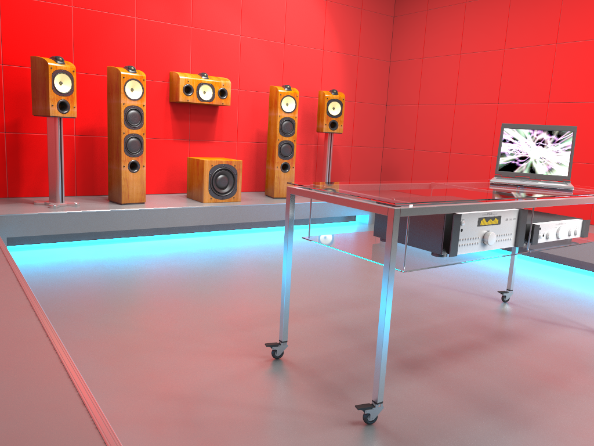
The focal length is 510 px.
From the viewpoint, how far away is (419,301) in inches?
111

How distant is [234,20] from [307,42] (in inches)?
33.9

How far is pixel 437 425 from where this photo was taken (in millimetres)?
1599

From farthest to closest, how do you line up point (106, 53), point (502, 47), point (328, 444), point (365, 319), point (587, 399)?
point (502, 47) > point (106, 53) > point (365, 319) > point (587, 399) > point (328, 444)

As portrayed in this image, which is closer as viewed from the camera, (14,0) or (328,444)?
(328,444)

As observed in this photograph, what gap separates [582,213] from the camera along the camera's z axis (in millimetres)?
4347

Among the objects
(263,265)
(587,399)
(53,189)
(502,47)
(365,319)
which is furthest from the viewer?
(502,47)

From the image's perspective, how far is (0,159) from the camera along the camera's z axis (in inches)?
155

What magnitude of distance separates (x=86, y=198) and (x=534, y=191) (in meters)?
3.44

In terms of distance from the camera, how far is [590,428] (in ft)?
5.37

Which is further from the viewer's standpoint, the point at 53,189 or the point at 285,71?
the point at 285,71

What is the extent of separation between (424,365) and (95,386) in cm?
121

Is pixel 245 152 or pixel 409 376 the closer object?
pixel 409 376

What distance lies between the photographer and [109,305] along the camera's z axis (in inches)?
98.4

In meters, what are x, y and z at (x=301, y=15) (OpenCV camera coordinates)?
(0.05, -2.11, 5.25)

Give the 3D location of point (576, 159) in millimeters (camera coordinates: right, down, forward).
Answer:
(2374, -539, 4363)

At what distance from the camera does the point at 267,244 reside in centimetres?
404

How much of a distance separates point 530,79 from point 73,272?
4.12m

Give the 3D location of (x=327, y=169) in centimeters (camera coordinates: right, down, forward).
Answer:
(30, -53, 515)

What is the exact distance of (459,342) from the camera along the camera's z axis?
227 cm

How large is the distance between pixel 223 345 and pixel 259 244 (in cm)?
193

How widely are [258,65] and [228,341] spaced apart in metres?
3.55

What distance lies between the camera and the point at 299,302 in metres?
2.70
